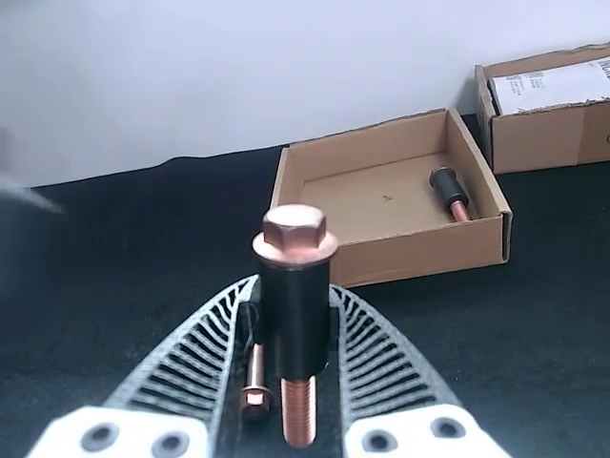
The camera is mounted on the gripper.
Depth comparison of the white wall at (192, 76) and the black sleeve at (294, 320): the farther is the white wall.
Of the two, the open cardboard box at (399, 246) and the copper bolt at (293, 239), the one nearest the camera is the copper bolt.
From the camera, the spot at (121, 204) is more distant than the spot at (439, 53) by 97 millimetres.
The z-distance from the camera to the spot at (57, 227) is 512 millimetres.
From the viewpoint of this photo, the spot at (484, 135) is 362 millimetres away.
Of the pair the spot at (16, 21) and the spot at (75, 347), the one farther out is the spot at (16, 21).
